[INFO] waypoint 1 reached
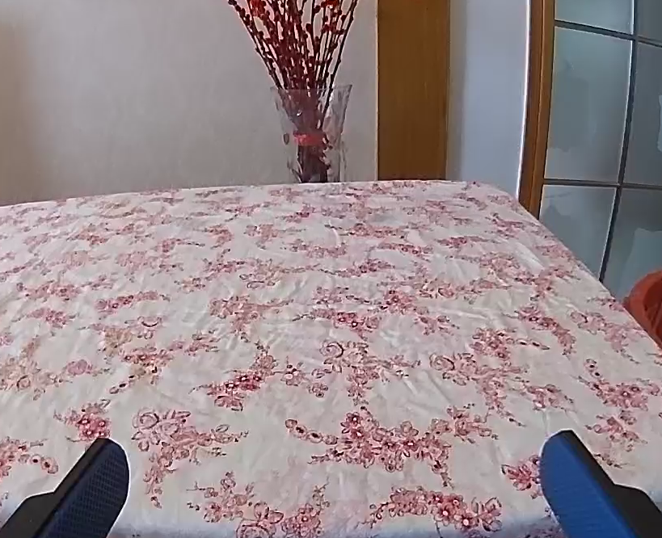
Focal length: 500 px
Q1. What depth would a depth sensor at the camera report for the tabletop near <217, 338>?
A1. From the viewpoint of this photo, the tabletop near <217, 338> is 36.8 cm away.

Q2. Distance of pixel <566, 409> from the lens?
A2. In this image, the depth of pixel <566, 409> is roughly 28.6 cm.

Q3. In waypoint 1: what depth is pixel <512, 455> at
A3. From the lens, pixel <512, 455> is about 25.4 cm away.

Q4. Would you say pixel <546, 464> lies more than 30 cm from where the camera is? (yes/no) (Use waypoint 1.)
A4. No.

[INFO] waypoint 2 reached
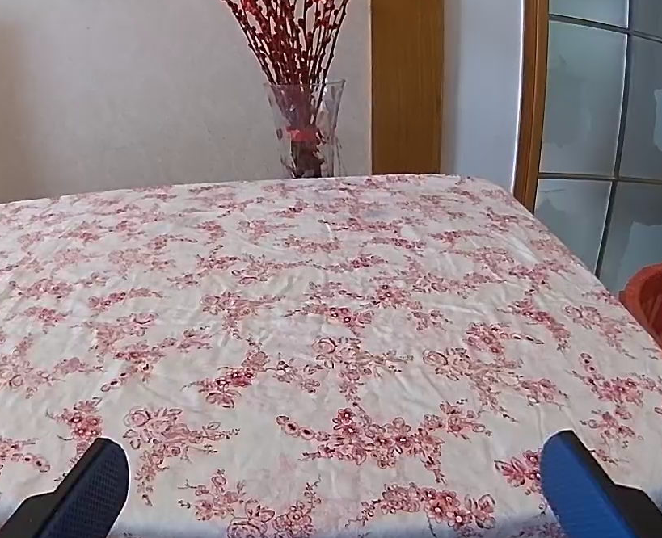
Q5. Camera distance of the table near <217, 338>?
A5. The camera's distance to the table near <217, 338> comes out to 36.1 cm.

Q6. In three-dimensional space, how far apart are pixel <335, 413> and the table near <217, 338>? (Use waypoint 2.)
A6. Pixel <335, 413> and the table near <217, 338> sit about 11.9 cm from each other.

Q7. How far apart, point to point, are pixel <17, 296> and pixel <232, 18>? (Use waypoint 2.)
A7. The straight-line distance between pixel <17, 296> and pixel <232, 18> is 82.1 cm.

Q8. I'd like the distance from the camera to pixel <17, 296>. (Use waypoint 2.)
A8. Along the camera's viewing axis, pixel <17, 296> is 42.5 cm out.

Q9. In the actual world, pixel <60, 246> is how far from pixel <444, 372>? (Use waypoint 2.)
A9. Measured point to point, pixel <60, 246> and pixel <444, 372> are 46.3 cm apart.

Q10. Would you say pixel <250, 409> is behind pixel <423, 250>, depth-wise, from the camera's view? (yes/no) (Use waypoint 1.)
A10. No.

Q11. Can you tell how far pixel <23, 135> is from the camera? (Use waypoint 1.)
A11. From where the picture was taken, pixel <23, 135> is about 108.2 cm away.

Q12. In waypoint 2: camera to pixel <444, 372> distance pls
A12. Relative to the camera, pixel <444, 372> sits at a depth of 32.0 cm.

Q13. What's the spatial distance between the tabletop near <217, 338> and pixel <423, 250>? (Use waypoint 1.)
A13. Taking depth into account, the tabletop near <217, 338> and pixel <423, 250> are 24.4 cm apart.

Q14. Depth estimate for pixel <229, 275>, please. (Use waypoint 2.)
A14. The range from the camera to pixel <229, 275> is 45.5 cm.

